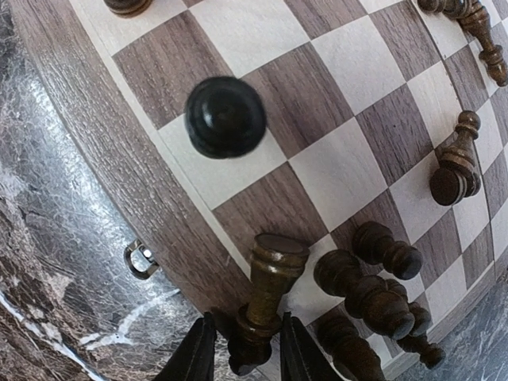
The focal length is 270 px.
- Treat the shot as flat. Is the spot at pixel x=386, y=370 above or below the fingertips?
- below
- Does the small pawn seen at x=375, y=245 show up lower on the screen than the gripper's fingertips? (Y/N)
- N
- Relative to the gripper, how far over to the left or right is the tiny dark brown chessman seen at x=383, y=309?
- 37 mm right
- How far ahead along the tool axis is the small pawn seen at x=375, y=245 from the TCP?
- 8 mm
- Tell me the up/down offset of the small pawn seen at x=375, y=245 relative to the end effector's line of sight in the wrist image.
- 33 mm up
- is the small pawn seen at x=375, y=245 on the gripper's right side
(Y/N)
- Y
